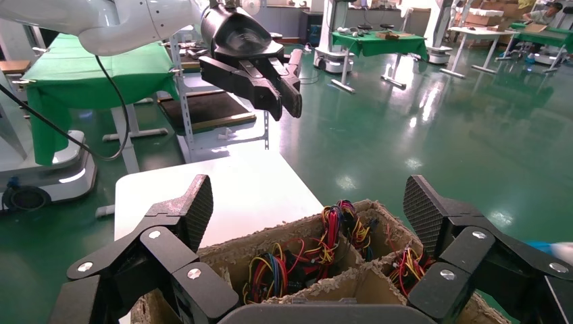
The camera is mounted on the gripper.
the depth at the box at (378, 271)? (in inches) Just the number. 16.7
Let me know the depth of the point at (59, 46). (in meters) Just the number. 1.598
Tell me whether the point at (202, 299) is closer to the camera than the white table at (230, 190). yes
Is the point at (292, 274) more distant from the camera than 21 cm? yes
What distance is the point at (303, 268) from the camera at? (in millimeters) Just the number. 460
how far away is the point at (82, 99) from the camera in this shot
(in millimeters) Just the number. 1232
